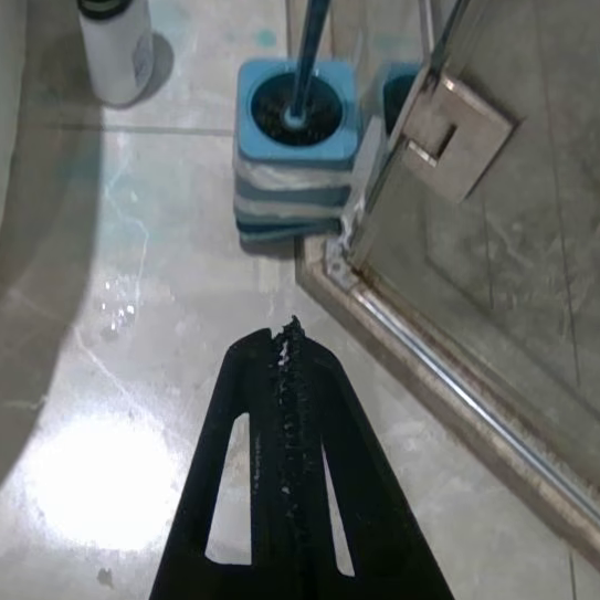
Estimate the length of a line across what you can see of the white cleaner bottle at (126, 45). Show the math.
Physical span: about 6.9 cm
Edges: (85, 51), (151, 42)
Span in pixels = sqrt((151 - 85)^2 + (51 - 42)^2) = 67 px
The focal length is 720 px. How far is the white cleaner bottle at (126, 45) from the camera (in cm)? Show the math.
Depth = focal length * physical span / span in pixels = 720 * 6.9 / 67 = 74.1 cm
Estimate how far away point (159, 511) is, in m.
0.652
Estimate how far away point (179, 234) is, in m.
0.738
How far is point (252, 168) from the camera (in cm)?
59.4
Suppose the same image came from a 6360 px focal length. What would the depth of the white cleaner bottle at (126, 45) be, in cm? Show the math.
Depth = focal length * physical span / span in pixels = 6360 * 6.9 / 67 = 655.0 cm
